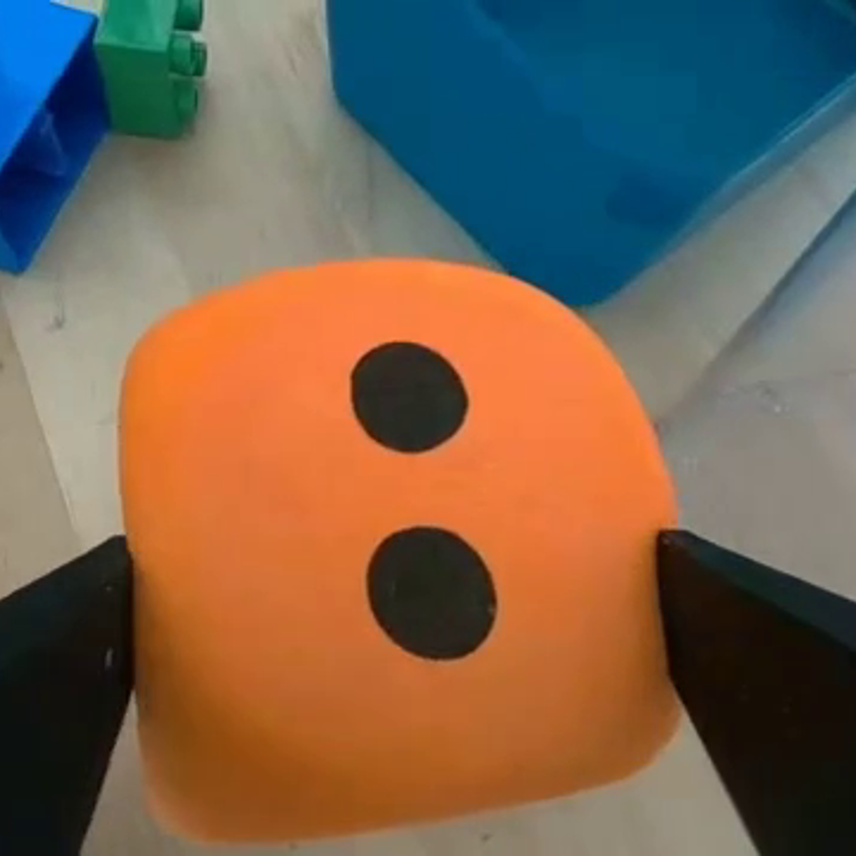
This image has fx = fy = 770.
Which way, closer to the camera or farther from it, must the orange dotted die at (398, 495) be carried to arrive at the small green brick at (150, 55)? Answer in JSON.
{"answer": "farther"}
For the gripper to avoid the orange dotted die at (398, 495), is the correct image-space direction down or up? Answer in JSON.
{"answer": "down"}
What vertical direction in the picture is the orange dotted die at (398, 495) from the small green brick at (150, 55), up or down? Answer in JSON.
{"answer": "down"}
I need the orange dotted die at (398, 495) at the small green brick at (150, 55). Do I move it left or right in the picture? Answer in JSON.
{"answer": "left"}
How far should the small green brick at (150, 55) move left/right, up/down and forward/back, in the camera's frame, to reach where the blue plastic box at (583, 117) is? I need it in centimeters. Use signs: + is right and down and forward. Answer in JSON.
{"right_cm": 9.5, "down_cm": 3.4, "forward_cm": -4.4}
